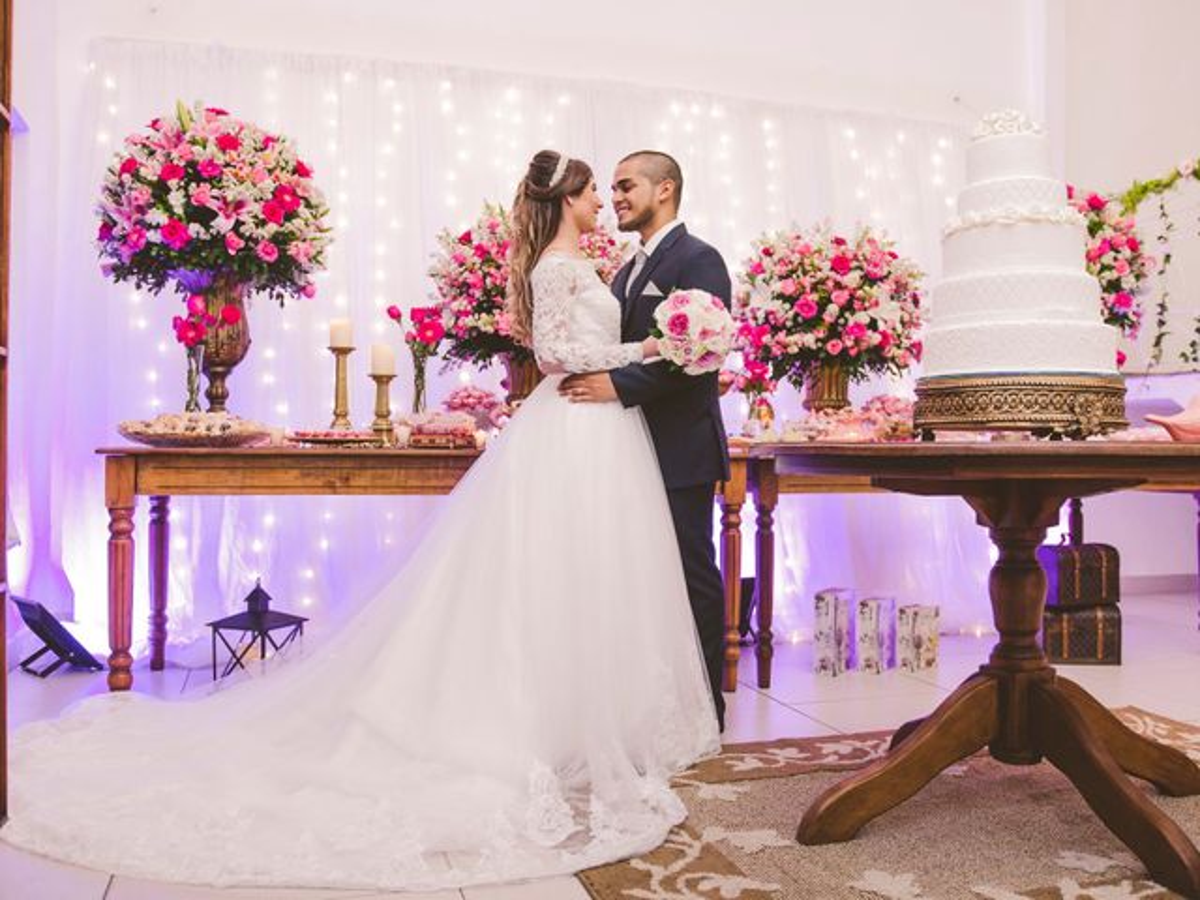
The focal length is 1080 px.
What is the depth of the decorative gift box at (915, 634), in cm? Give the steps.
Endpoints: (918, 604), (917, 672)
Actual size ≈ 30.0 cm
Size in the image = √((918 − 917)² + (672 − 604)²) = 68 px
Distance = focal length × actual size / size in the image = 1080 × 30.0 / 68 = 476.5 cm
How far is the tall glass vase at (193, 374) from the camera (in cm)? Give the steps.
Endpoints: (194, 346), (193, 412)
Actual size ≈ 25.1 cm
Size in the image = √((194 − 193)² + (412 − 346)²) = 66 px
Distance = focal length × actual size / size in the image = 1080 × 25.1 / 66 = 410.7 cm
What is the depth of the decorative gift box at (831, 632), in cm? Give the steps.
Endpoints: (834, 588), (833, 675)
Actual size ≈ 37.5 cm
Size in the image = √((834 − 833)² + (675 − 588)²) = 87 px
Distance = focal length × actual size / size in the image = 1080 × 37.5 / 87 = 465.5 cm
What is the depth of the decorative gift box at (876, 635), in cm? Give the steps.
Endpoints: (876, 597), (876, 673)
Actual size ≈ 33.4 cm
Size in the image = 673 − 597 = 76 px
Distance = focal length × actual size / size in the image = 1080 × 33.4 / 76 = 474.6 cm
